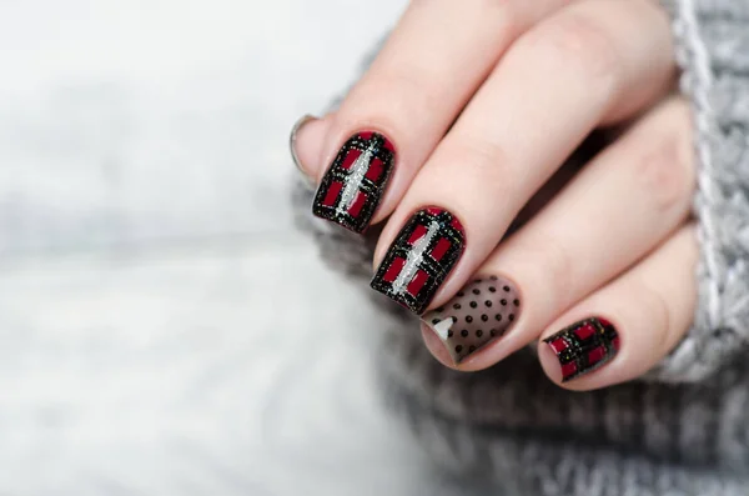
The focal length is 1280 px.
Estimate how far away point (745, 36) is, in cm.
18.7
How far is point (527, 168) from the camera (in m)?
0.17
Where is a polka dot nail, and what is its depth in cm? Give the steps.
Location: (476, 315)
Endpoints: (441, 339), (516, 289)
Apparent size = √((516 - 441)² + (339 - 289)²) = 90 px
Real size ≈ 1.2 cm
Distance from the camera = focal length · real size / apparent size = 1280 · 1.2 / 90 = 17.1 cm
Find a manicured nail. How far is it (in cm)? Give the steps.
Location: (421, 259)
Endpoints: (393, 299), (450, 213)
Apparent size = √((450 - 393)² + (299 - 213)²) = 103 px
Real size ≈ 1.3 cm
Distance from the camera = focal length · real size / apparent size = 1280 · 1.3 / 103 = 16.2 cm
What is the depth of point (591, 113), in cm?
18.1
